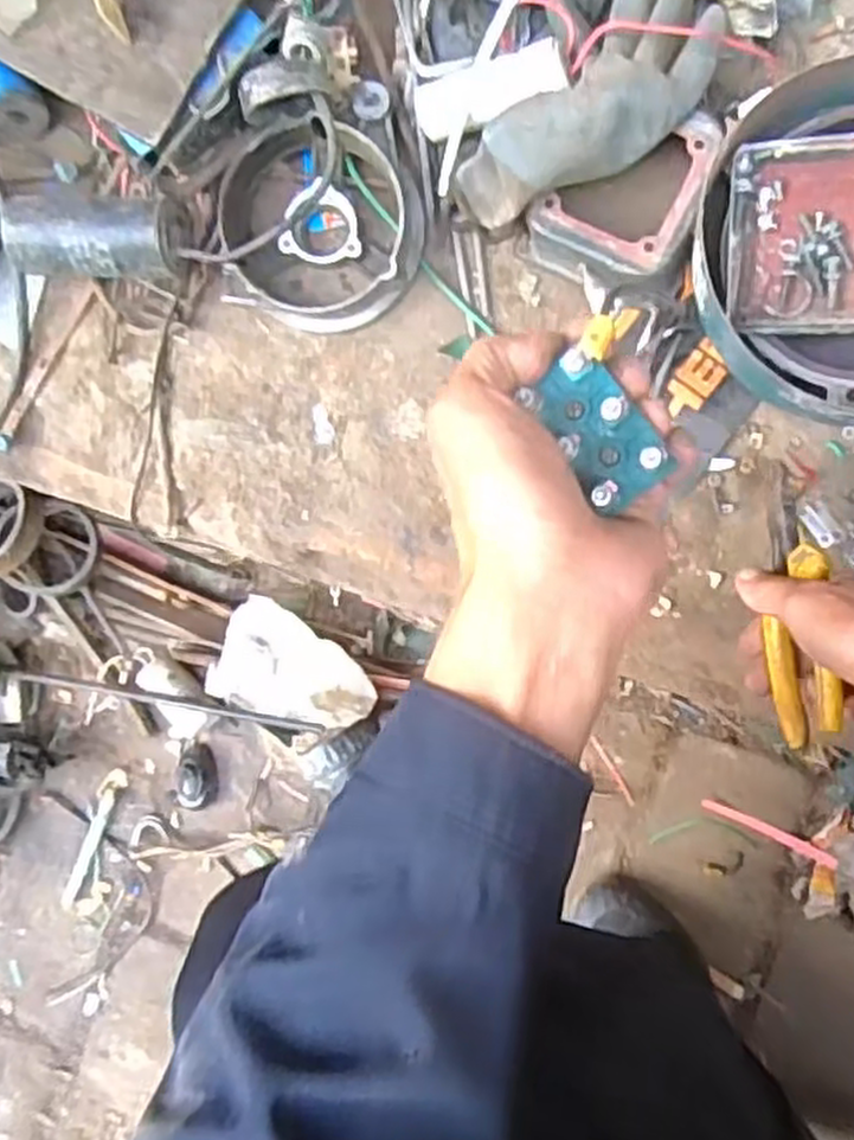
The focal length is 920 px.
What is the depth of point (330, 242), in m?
0.573
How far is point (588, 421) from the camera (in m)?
0.327
